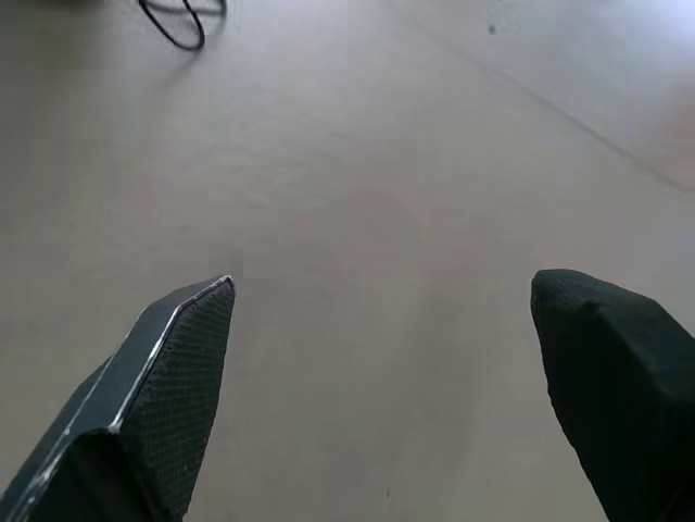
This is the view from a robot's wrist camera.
Question: Looking at this photo, what's the depth of the surface at 147,233?
Answer: Approximately 5.1 inches.

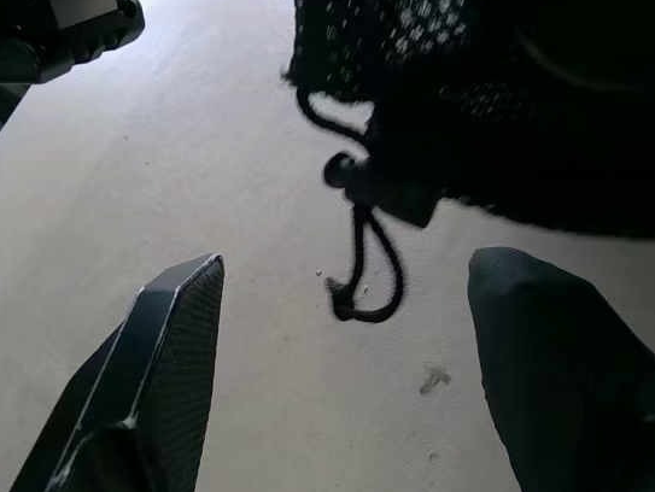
Question: Looking at this photo, what's the depth of the surface at 179,51?
Answer: Approximately 11.3 inches.

